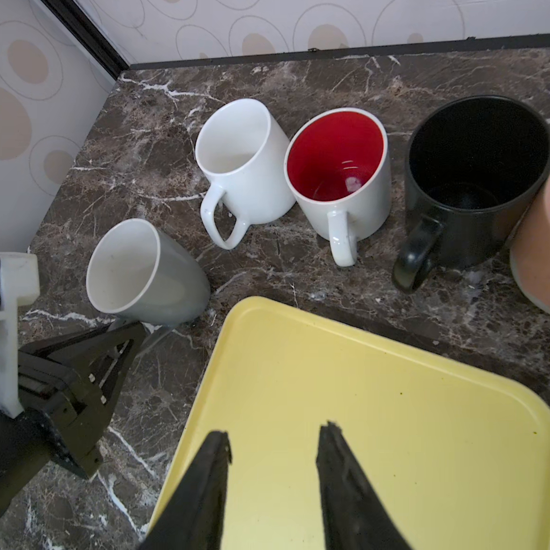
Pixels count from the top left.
**Question:** how far left right up down to get on the white mug located at 240,146
**Answer:** It needs 2.9 centimetres to the left and 4.1 centimetres up.

**Question:** Is the black mug located at 479,156 less than 18 centimetres from where the fingers end?
**Answer:** no

**Question:** Moving forward 60 centimetres along where it's aimed, does the hand stay short of the white mug located at 240,146?
**Answer:** no

**Question:** The yellow tray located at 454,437: how far in front of the fingers, along the direction the hand points?
**Answer:** Roughly 8.8 centimetres ahead of the tips.

**Question:** Identify whether the yellow tray is left or right of the gripper in the image.
**Answer:** Right!

